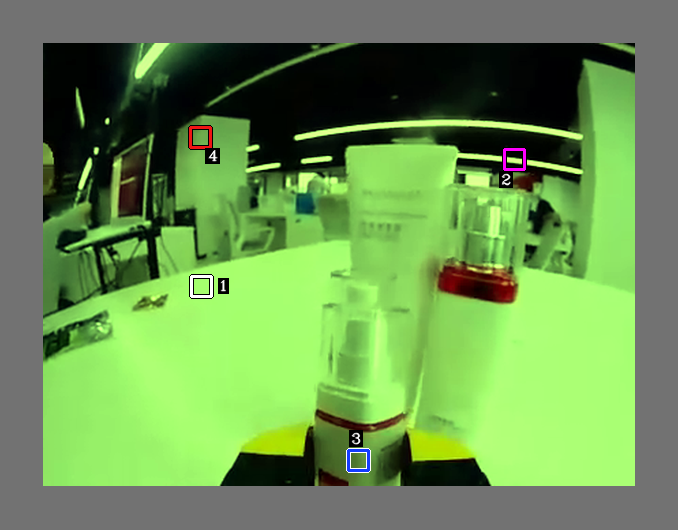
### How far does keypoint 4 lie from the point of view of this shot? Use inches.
152.5 in.

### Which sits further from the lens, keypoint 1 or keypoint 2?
Keypoint 2.

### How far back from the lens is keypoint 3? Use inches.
3.1 in.

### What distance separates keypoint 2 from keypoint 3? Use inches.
218.4 in.

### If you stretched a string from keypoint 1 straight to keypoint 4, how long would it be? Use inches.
171.9 in.

